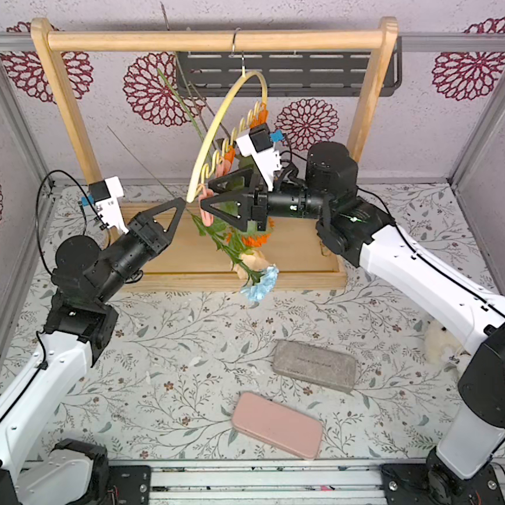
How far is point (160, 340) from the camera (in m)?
0.938
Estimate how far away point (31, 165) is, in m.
1.197
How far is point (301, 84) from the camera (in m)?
0.958
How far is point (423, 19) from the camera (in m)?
0.929
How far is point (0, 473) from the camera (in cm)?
40.2
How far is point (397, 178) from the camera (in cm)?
127.0
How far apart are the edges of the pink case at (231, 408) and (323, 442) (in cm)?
17.8
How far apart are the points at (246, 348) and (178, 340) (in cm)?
14.8
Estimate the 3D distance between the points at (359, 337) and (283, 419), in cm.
25.2
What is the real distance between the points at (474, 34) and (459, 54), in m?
0.051
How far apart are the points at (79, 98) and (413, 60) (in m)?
0.805
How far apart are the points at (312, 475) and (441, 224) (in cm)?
70.3
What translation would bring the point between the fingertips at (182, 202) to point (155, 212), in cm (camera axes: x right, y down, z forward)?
-3.9, 1.6, -2.9
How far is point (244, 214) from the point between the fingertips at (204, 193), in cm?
8.3
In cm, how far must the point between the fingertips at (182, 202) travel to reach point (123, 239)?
11.6
